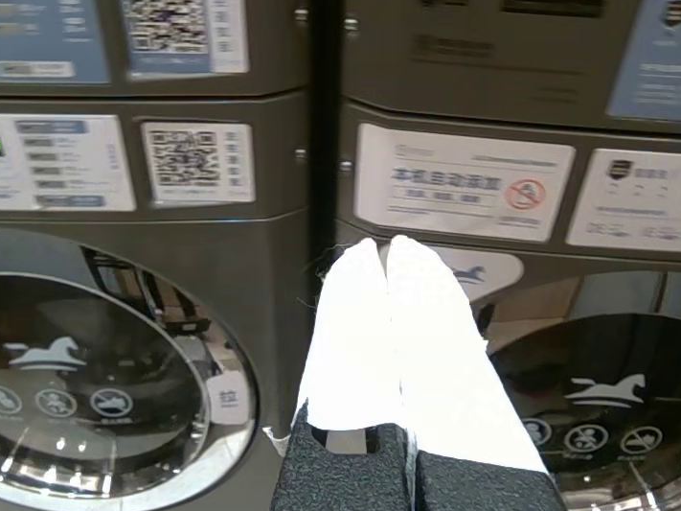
Operator: Find the real distance, not the image one, between the spot at pixel <255, 111> and the spot at pixel <114, 89>. [cm] Number only.
Robot: 12.4
Operator: Is the spot at pixel <571, 243> more remote from the camera than the spot at pixel <610, 99>? Yes or no?
Robot: yes
Operator: For this image, determine the depth of the spot at pixel <354, 198>. [cm] Number only.
Robot: 62.6
Operator: What is the distance between the camera and the spot at pixel <119, 294>? [cm] Number only.
Robot: 71.0
Operator: Distance of the spot at pixel <114, 89> from the lens? [cm] Number only.
Robot: 55.6
